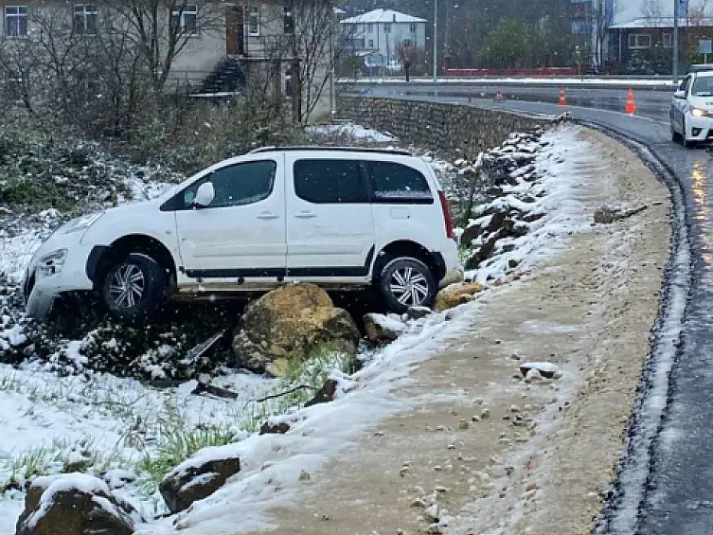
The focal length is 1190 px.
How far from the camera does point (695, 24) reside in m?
74.6

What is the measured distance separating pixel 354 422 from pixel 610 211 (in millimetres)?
8102

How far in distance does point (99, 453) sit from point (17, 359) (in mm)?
3622

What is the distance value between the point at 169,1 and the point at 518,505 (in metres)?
34.6

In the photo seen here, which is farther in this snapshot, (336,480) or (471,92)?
(471,92)

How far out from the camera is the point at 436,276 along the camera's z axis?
1274 cm

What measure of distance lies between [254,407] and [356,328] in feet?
6.49

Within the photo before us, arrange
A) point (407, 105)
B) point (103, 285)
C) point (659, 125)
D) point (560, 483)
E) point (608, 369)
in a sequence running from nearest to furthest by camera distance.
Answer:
point (560, 483) → point (608, 369) → point (103, 285) → point (659, 125) → point (407, 105)

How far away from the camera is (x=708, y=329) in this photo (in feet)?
25.6

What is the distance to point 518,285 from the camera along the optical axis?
11.0 metres

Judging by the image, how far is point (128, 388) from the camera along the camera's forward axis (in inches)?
454

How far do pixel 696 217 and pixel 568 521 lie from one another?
8.75 m

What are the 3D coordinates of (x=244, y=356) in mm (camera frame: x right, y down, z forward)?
(-1109, 885, 11830)

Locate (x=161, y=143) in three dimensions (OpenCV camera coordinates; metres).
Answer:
(-4.75, -3.03, 29.15)

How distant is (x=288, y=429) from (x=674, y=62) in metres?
49.0

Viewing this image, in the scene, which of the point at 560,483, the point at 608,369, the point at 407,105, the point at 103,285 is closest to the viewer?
the point at 560,483

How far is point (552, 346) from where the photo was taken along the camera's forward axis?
27.7 feet

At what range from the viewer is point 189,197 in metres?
12.3

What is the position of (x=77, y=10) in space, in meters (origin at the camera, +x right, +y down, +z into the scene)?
(-9.57, -8.80, 41.09)

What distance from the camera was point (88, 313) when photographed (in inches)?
490

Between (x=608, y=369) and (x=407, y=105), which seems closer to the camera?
(x=608, y=369)

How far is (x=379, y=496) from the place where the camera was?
5.66 metres

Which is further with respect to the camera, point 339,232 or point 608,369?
point 339,232
